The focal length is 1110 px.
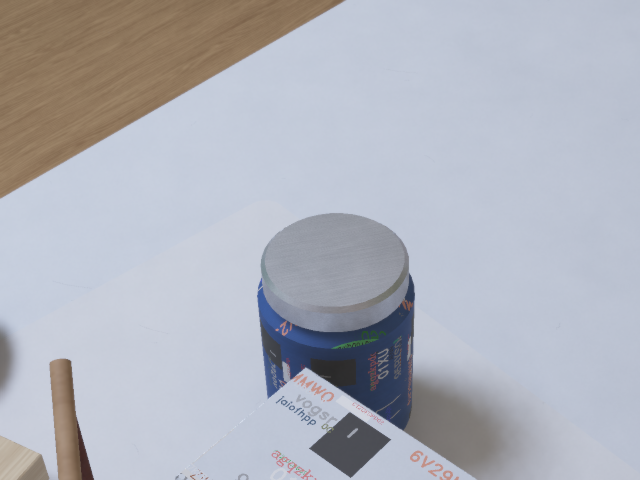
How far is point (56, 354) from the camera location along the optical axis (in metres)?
0.584

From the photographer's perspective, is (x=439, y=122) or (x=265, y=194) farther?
(x=439, y=122)

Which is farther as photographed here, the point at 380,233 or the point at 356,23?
the point at 356,23

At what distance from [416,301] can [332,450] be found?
0.597 ft

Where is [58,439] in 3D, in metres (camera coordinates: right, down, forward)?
(-0.067, 0.051, 0.284)

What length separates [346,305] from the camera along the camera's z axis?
0.458 m

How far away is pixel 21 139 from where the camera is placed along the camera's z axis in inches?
70.52

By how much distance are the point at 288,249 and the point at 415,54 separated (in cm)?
34.6

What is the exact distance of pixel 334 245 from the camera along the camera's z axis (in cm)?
48.7

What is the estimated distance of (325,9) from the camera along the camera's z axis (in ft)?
6.793

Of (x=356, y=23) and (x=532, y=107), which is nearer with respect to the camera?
(x=532, y=107)

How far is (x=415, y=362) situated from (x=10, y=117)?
1414mm

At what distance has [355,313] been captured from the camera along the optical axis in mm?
459

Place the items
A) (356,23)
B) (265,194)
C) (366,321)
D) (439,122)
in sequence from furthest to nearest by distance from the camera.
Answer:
(356,23) → (439,122) → (265,194) → (366,321)

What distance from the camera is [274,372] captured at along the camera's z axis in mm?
499

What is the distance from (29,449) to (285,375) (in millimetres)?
126

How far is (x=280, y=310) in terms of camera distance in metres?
0.471

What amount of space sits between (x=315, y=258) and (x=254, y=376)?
111mm

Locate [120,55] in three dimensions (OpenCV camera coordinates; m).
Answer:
(-0.355, -0.328, 1.974)

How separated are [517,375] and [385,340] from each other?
0.116 metres

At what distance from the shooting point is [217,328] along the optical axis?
1.948 feet

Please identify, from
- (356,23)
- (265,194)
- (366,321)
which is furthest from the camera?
(356,23)

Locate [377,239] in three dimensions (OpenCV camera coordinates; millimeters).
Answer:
(25, 0, 489)
